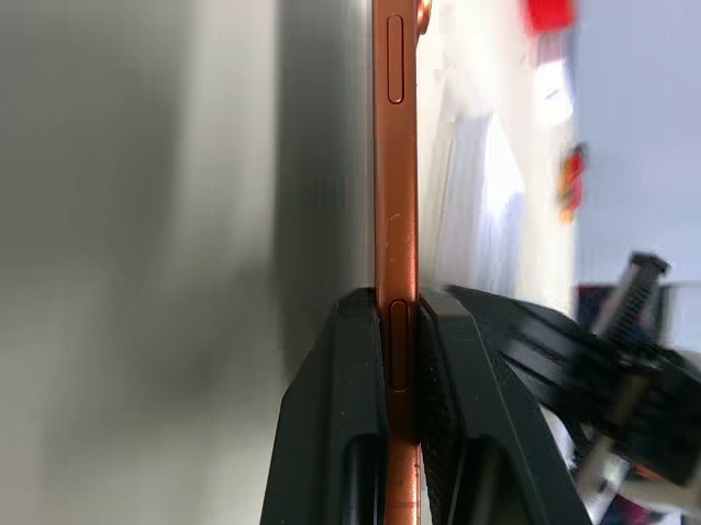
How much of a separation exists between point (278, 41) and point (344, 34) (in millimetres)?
40

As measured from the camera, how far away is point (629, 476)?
0.16 m

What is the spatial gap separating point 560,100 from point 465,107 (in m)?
0.30

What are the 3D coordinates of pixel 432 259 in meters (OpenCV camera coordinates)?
(0.041, -0.001, 0.219)

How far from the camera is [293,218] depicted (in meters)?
0.13

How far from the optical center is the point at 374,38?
0.286 feet

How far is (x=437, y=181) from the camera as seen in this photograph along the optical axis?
23.3 cm

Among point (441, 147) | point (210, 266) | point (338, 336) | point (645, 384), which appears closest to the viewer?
point (338, 336)

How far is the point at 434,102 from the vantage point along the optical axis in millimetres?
237

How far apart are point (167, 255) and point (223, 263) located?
0.02m

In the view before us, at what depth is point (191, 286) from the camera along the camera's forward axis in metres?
0.10

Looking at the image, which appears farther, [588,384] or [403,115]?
[588,384]

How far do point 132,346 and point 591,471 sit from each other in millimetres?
161

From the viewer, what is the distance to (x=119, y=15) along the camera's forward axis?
3.45 inches

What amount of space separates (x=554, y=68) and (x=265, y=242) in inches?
18.98

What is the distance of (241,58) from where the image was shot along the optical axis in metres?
0.12

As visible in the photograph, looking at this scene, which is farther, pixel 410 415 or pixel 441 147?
pixel 441 147

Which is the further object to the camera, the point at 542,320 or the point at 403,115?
the point at 542,320

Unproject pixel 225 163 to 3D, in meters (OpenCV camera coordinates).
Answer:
(-0.032, -0.026, 0.111)

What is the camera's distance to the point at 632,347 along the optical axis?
17.5 cm

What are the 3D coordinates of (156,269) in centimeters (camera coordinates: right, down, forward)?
(-4.2, 0.2, 9.3)

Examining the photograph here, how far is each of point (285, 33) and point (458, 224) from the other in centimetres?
13.6

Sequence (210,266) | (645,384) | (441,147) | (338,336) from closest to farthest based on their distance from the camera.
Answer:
(338,336) → (210,266) → (645,384) → (441,147)
